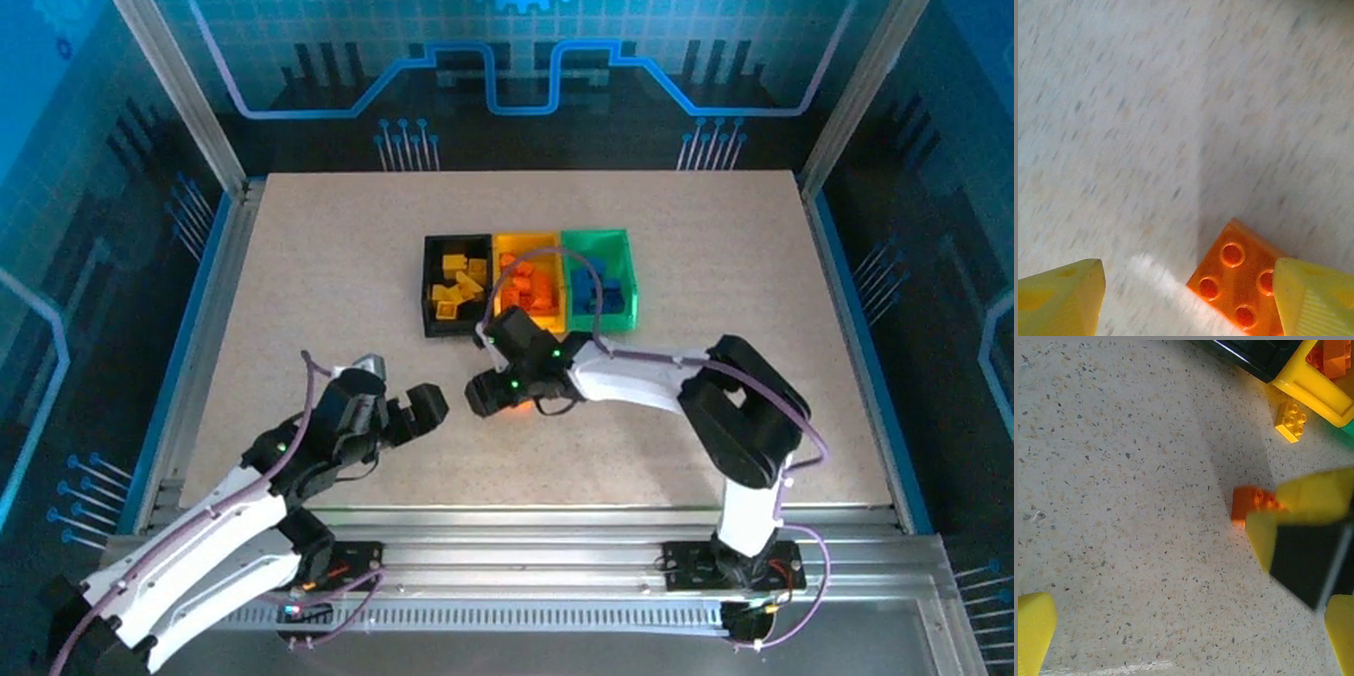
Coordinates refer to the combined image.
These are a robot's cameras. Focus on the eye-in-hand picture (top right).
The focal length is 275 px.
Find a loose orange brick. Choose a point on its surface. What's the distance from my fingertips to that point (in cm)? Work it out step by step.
Where the fingertips would meet: at (1188, 272), depth ≈ 9.3 cm
Loose orange brick: at (1239, 280), depth ≈ 10.3 cm
Forward = object depth − fingertip depth = 10.3 − 9.3 = 1.0 cm
Right of the fingertips ≈ 2.0 cm
Down from the fingertips ≈ 0.7 cm
Straight-line distance = √(forward² + right² + down²) = √(1.0² + 2.0² + 0.7²) = 2.3 cm
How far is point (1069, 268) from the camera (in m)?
0.08
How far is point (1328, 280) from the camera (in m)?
0.07
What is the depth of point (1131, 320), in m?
0.14
